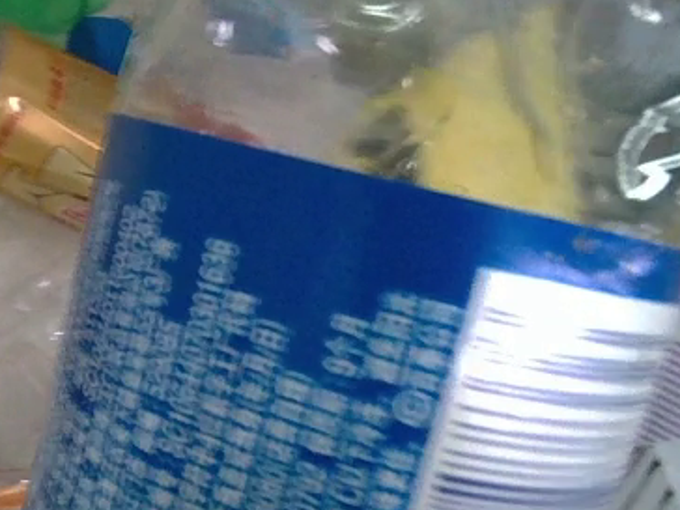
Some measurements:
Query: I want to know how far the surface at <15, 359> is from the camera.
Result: 29.3 cm
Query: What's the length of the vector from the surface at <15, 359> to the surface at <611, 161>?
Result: 28.2 cm
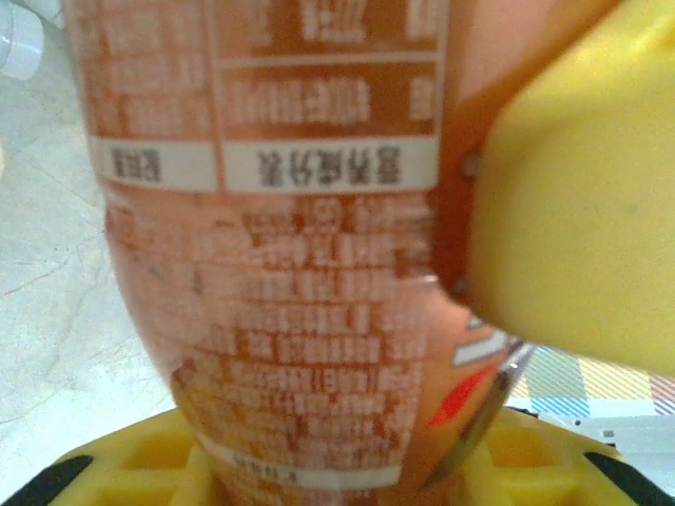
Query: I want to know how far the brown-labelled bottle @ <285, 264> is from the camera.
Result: 4.8 cm
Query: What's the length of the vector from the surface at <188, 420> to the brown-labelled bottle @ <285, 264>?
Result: 3.2 cm
